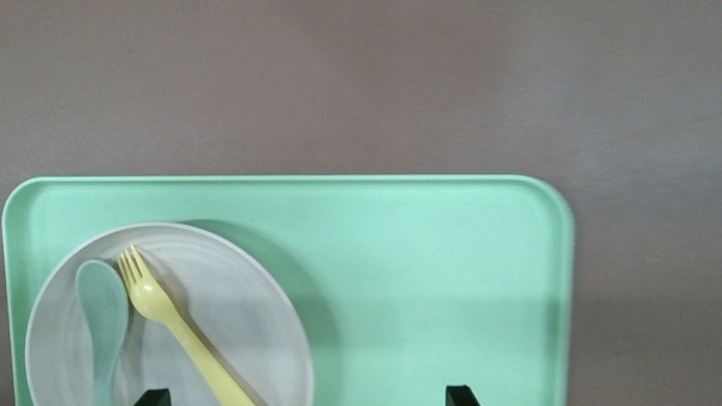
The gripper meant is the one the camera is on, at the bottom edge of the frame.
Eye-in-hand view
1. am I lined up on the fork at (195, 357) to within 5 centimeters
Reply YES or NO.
NO
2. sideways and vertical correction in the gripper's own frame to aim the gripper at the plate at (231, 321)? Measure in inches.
Go 2.4 inches left and 0.9 inches down.
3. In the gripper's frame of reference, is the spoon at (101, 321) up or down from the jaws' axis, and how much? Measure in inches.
You'd move 0.8 inches down.
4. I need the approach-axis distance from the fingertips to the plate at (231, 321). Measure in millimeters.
The plate at (231, 321): 150 millimeters.
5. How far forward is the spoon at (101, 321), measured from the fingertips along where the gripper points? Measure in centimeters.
About 14.5 centimeters, forward only.
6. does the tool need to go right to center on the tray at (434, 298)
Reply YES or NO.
YES
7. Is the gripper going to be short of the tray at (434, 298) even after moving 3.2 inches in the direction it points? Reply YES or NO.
YES
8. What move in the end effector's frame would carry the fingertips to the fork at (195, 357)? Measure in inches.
It's 3.4 inches left, 1.8 inches down and 5.8 inches forward.
